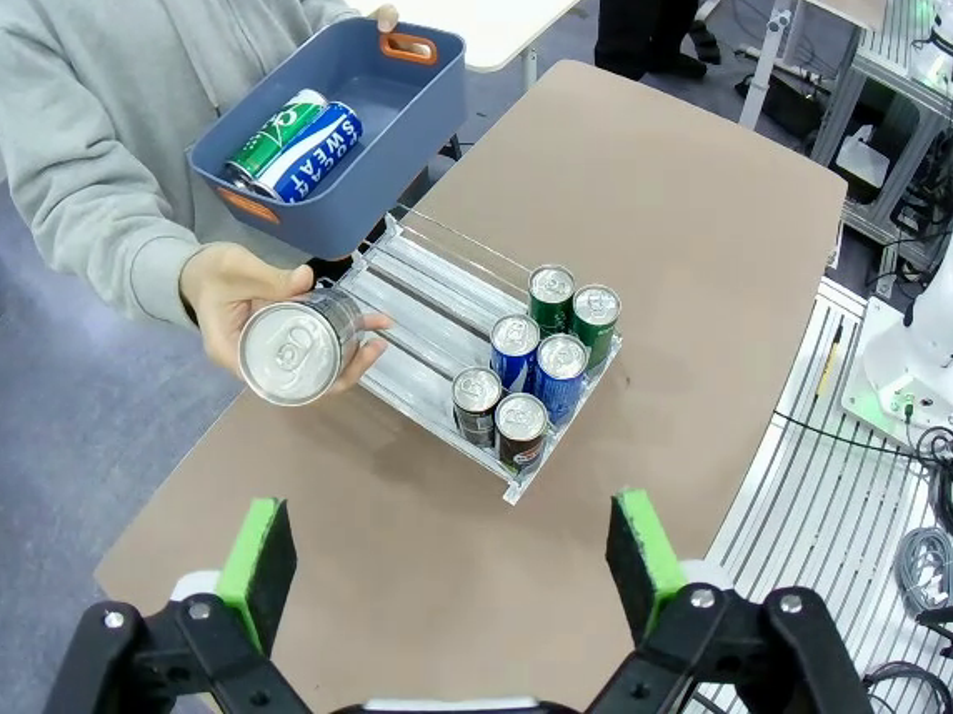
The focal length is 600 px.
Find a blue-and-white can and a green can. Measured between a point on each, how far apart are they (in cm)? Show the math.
Blue-and-white can: at (319, 148), depth ≈ 58.5 cm
Green can: at (595, 305), depth ≈ 62.7 cm
Difference in the image plane ≈ 33.0 cm
Depth difference = 62.7 - 58.5 = 4.2 cm
Distance = √(difference in the image plane² + depth difference²) = √(33.0² + 4.2²) = 33.3 cm
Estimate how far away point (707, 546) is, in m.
0.612
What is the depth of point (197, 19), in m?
0.586
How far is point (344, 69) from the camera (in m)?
0.699
